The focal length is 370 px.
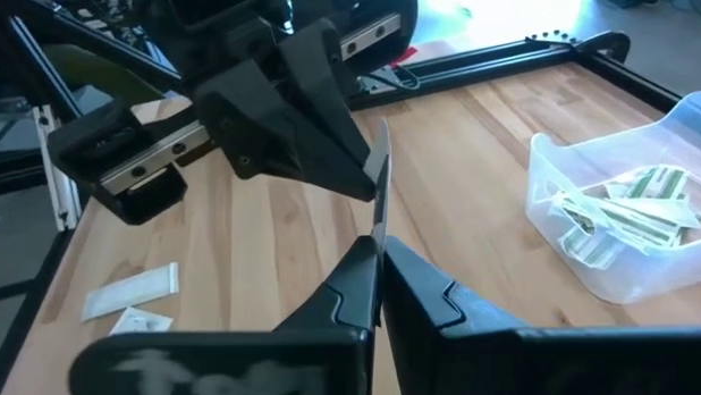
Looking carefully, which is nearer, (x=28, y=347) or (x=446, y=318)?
(x=446, y=318)

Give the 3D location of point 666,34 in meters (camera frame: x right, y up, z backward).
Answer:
(2.016, 1.038, -2.327)

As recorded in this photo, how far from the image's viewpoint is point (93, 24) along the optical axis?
1.352 ft

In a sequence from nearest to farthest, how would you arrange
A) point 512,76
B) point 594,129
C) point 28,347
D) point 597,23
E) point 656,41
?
1. point 28,347
2. point 594,129
3. point 512,76
4. point 656,41
5. point 597,23

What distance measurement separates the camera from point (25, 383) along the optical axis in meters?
0.300

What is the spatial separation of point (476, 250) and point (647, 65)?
8.210ft

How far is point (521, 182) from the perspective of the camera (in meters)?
0.396

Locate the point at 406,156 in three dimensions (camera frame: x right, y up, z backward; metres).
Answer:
(0.069, 0.051, -0.454)

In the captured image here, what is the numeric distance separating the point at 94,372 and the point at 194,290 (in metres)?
0.345

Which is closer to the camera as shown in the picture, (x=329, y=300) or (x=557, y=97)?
(x=329, y=300)

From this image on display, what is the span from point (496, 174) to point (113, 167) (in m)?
0.365

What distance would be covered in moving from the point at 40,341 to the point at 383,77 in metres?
0.493

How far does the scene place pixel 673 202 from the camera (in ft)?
1.092

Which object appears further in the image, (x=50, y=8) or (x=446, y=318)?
(x=50, y=8)

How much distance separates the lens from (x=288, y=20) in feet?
0.603

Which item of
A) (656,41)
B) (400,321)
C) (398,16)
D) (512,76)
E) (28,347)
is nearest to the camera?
(400,321)

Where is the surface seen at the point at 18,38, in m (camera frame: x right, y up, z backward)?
(-0.354, 0.170, -0.387)

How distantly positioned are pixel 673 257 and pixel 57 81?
0.615 meters

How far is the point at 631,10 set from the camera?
265.4 cm

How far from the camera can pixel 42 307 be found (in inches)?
13.91

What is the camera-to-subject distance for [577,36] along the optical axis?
56.7 cm

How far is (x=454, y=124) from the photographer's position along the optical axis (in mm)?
490

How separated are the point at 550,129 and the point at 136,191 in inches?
17.89
